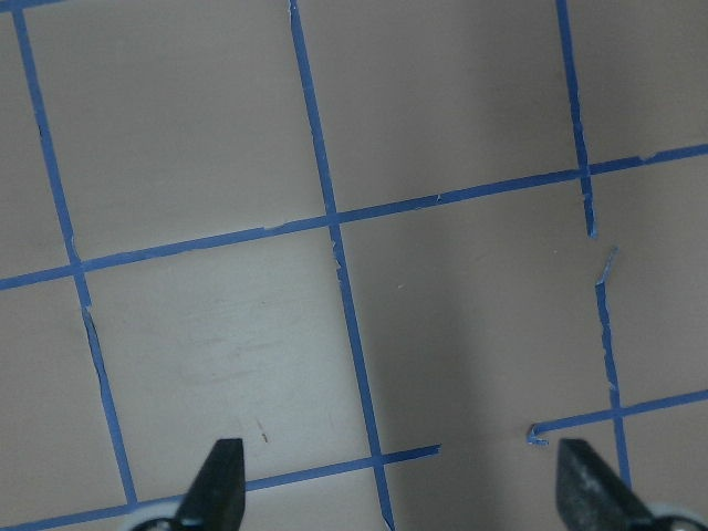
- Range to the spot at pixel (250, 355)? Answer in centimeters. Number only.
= 49.1
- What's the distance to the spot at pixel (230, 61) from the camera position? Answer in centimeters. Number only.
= 46.5
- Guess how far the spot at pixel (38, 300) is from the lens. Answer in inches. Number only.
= 18.8
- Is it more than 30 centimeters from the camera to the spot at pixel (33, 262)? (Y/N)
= Y
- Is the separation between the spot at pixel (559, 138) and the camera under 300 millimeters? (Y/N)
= N
